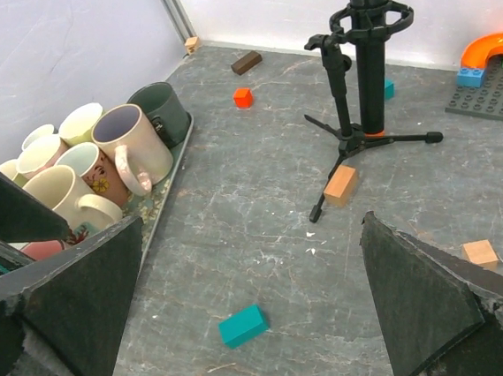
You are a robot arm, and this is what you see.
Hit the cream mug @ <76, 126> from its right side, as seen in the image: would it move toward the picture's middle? No.
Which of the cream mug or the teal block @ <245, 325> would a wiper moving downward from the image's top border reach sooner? The cream mug.
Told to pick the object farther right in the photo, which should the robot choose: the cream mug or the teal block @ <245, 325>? The teal block.
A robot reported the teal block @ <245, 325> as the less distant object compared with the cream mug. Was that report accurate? Yes.
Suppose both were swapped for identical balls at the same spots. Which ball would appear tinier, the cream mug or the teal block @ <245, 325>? The cream mug.
